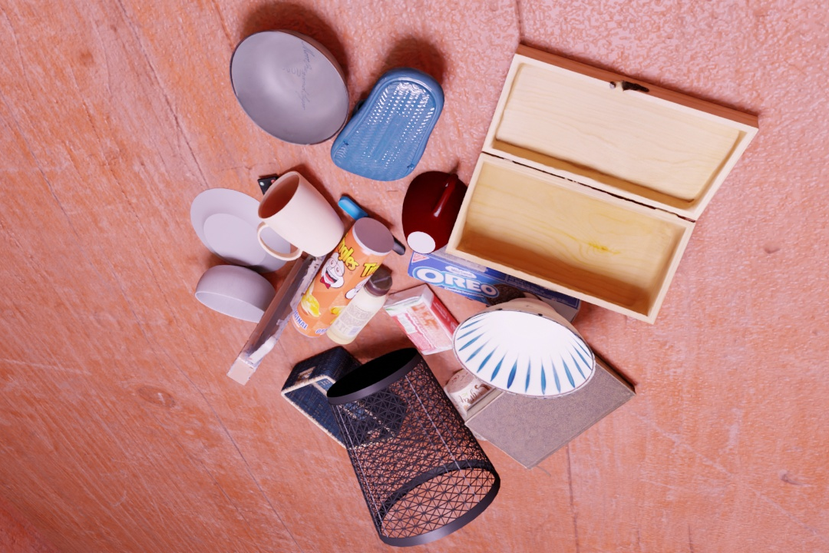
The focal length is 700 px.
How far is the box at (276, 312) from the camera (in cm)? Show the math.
Opposite edges: (313, 256), (237, 382)
True size parallel to the image plane: about 21.4 cm
Size in pixels = sqrt((313 - 237)^2 + (382 - 256)^2) = 147 px
Distance = focal length * true size / size in pixels = 700 * 21.4 / 147 = 101.9 cm
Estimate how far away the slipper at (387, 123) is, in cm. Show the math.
Opposite edges: (427, 74), (360, 176)
True size parallel to the image plane: about 14.4 cm
Size in pixels = sqrt((427 - 360)^2 + (176 - 74)^2) = 122 px
Distance = focal length * true size / size in pixels = 700 * 14.4 / 122 = 82.6 cm
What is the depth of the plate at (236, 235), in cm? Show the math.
Opposite edges: (190, 206), (289, 250)
True size parallel to the image plane: about 17.0 cm
Size in pixels = sqrt((289 - 190)^2 + (250 - 206)^2) = 108 px
Distance = focal length * true size / size in pixels = 700 * 17.0 / 108 = 110.2 cm
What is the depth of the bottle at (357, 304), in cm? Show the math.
Opposite edges: (391, 271), (332, 341)
True size parallel to the image plane: about 14.0 cm
Size in pixels = sqrt((391 - 332)^2 + (341 - 271)^2) = 92 px
Distance = focal length * true size / size in pixels = 700 * 14.0 / 92 = 106.5 cm
